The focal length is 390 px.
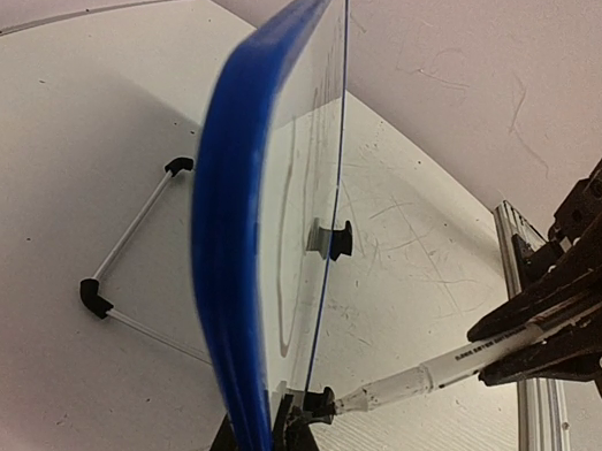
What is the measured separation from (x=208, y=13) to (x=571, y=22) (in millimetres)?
638

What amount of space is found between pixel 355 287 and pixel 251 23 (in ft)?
1.936

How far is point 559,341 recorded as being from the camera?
4.16 inches

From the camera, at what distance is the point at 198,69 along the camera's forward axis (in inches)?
17.87

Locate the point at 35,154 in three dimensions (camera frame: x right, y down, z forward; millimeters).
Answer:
(-202, -54, 247)

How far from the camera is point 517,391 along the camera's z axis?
0.389 m

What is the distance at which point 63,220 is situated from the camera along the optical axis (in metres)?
0.230

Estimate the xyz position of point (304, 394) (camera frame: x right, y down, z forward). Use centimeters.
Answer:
(0.4, 11.1, 24.2)

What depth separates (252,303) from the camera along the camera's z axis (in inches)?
1.67

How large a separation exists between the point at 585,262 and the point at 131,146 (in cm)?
32.4

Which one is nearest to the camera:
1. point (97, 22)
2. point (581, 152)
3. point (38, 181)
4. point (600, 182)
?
point (600, 182)

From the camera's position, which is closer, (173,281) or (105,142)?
(173,281)

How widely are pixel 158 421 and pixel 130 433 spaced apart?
18 millimetres

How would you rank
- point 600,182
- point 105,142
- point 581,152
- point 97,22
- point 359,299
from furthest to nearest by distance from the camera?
point 581,152 → point 97,22 → point 359,299 → point 105,142 → point 600,182

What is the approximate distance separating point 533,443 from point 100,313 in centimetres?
43.5

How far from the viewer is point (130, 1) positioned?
51.6 cm

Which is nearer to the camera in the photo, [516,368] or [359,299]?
[516,368]

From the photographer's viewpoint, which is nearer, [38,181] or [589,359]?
[589,359]

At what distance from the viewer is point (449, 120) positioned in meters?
0.668

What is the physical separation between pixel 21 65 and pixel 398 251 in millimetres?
445

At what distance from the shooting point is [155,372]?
206 millimetres

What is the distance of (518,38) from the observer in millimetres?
553

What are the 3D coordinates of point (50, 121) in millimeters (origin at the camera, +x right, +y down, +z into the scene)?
(-209, -88, 274)
